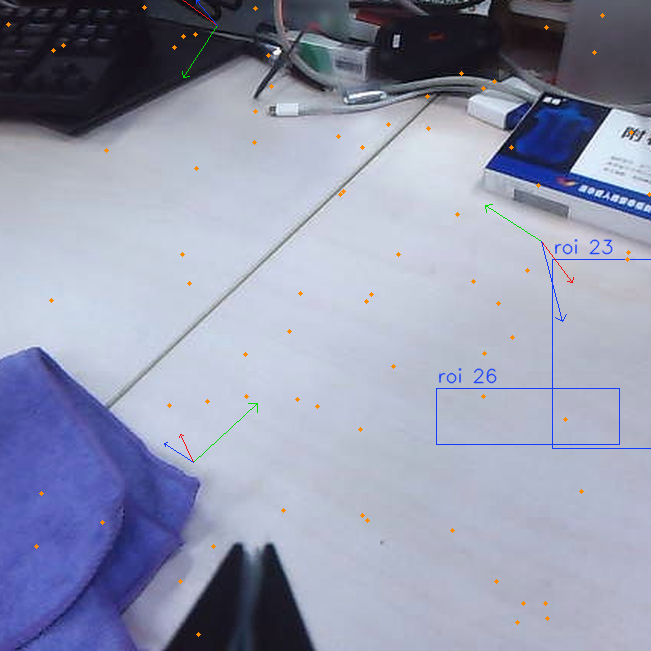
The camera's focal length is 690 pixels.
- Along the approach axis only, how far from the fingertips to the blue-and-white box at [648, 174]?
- 37.5 centimetres
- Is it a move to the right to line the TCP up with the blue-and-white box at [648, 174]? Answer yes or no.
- Yes
